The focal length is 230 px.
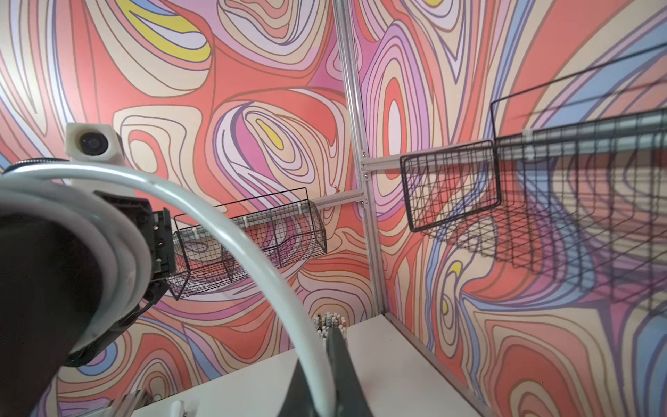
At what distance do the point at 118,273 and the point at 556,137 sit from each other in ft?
1.30

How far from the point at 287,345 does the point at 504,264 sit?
628 millimetres

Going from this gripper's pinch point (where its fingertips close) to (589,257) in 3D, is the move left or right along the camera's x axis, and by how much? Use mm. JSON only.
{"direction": "right", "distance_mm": 326}

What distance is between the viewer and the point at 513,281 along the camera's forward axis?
0.38 m

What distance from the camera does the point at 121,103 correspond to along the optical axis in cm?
56.4

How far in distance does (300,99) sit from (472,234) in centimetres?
54.3

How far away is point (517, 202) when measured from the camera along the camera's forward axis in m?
0.35

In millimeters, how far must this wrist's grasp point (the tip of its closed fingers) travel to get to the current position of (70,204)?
124

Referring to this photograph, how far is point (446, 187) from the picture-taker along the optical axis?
47.4 cm

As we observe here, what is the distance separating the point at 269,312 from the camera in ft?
2.34

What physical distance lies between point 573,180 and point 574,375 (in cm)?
25.0

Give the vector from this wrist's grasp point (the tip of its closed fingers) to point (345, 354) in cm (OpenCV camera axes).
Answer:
(0.7, -0.5, -1.8)

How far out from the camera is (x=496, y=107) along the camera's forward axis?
0.35 meters

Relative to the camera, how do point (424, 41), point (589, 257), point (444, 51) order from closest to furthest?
point (589, 257) → point (444, 51) → point (424, 41)

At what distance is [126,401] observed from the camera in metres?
0.59

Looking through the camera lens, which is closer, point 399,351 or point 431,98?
point 431,98

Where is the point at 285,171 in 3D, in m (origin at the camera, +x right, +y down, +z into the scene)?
(-0.109, -0.102, 0.685)

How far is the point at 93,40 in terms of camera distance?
537 mm

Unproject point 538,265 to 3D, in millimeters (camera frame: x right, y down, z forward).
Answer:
(316, 77, 339)

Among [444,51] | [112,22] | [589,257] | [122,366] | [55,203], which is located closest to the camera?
[55,203]

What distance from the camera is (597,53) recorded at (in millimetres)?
250

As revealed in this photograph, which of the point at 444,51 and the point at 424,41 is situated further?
the point at 424,41

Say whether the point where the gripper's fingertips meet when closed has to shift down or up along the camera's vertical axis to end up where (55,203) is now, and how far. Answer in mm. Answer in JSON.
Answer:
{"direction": "up", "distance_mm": 52}

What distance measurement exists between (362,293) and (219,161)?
0.59 meters

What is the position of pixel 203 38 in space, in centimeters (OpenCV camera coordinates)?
(-30.4, -40.6, 59.8)

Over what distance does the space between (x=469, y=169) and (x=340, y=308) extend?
556mm

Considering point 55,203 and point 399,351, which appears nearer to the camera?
point 55,203
